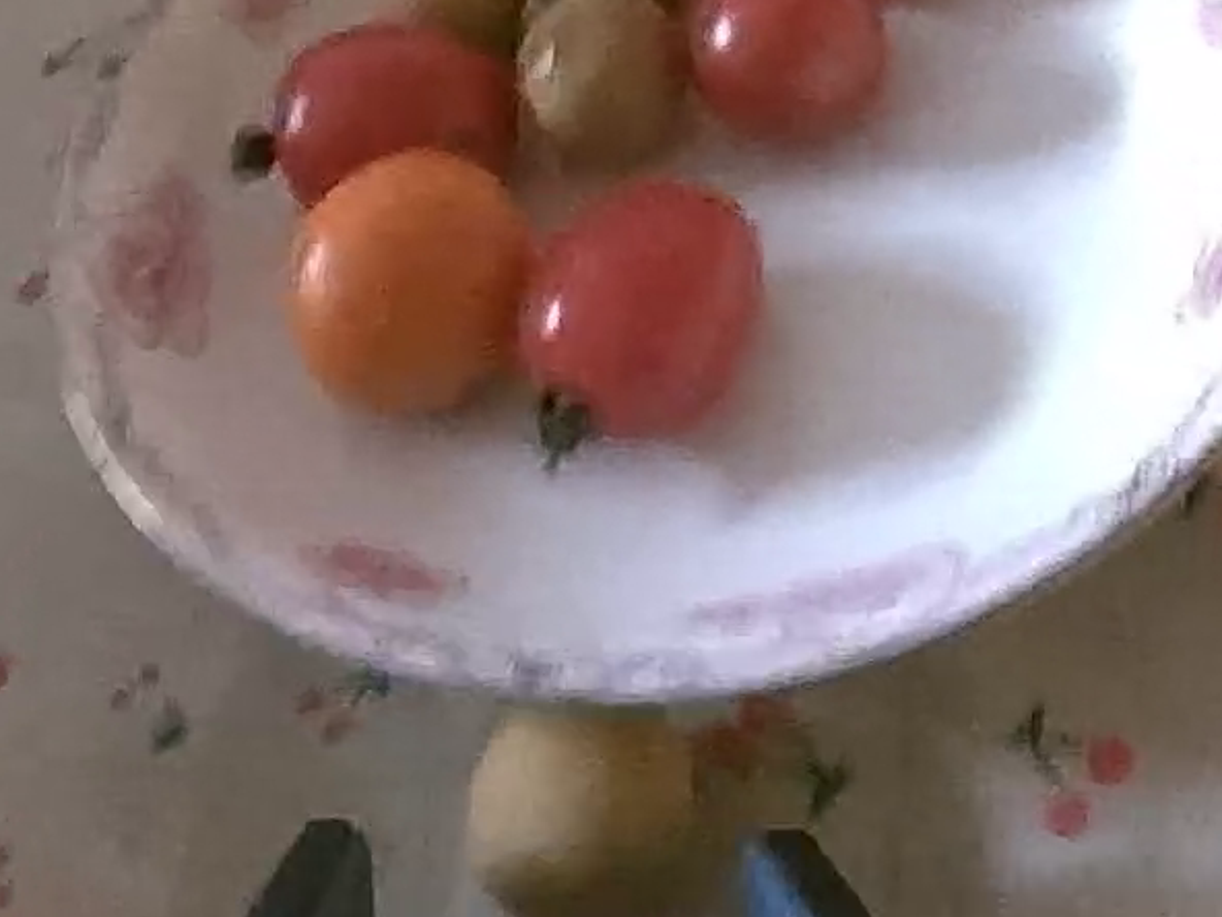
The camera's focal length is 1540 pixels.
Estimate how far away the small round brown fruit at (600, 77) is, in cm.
22.1
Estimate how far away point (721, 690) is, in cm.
15.7
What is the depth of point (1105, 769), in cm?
17.7
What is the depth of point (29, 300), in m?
0.258
